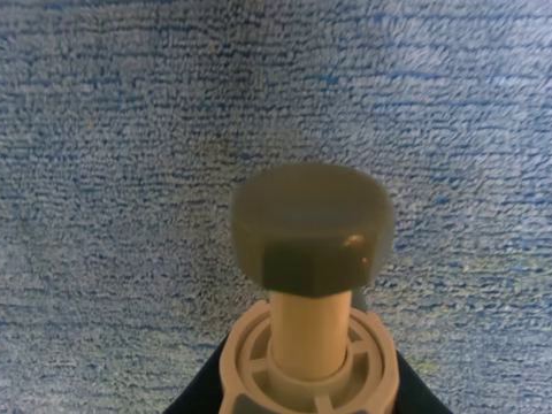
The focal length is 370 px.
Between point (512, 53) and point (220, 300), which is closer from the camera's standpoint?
point (512, 53)

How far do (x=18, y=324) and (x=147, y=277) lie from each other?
2.42 inches

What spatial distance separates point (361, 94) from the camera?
0.105 metres

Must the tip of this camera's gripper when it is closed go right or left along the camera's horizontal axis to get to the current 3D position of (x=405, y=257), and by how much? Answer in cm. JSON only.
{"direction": "right", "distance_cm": 3.7}

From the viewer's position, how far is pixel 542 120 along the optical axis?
10.0 cm

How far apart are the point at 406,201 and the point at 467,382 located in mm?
73

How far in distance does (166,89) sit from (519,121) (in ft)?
0.334

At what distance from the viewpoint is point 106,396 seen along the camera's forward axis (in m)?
0.157

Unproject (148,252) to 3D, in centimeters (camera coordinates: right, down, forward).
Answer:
(-4.4, 1.6, 13.2)

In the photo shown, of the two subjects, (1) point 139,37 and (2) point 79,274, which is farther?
(2) point 79,274

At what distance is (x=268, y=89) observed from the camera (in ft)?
0.354

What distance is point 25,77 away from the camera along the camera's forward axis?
11.7 cm

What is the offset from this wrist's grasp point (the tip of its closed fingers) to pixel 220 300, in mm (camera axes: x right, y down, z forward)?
(-24, -3, 37)

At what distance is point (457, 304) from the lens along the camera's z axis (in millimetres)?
121

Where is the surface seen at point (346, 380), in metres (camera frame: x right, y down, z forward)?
(0.014, 0.033, 0.070)

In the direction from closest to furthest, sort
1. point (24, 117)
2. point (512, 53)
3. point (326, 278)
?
point (326, 278), point (512, 53), point (24, 117)

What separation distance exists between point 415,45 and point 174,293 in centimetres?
11.2

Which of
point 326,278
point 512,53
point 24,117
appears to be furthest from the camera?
point 24,117

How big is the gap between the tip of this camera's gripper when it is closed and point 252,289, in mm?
37

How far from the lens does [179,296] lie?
136 mm

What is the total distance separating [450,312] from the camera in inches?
4.83

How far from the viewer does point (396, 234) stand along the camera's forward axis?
117 millimetres

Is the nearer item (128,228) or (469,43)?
(469,43)

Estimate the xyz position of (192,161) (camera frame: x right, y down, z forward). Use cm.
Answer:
(-2.6, -1.4, 11.9)

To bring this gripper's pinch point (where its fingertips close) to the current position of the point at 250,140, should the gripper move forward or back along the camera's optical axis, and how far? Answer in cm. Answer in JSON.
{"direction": "forward", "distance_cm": 1.7}

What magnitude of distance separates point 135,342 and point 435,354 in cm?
11.2

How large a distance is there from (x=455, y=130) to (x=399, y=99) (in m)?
0.019
